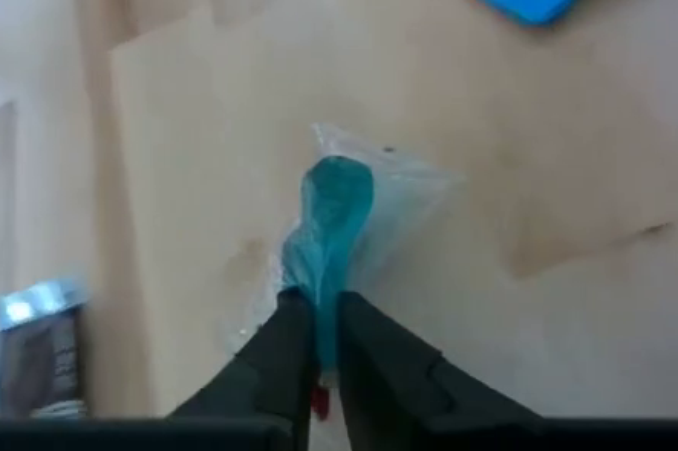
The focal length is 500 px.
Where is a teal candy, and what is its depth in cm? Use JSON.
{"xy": [337, 185], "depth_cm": 11.6}
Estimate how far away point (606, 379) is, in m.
0.093
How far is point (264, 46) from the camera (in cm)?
16.8
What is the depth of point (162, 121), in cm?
16.6
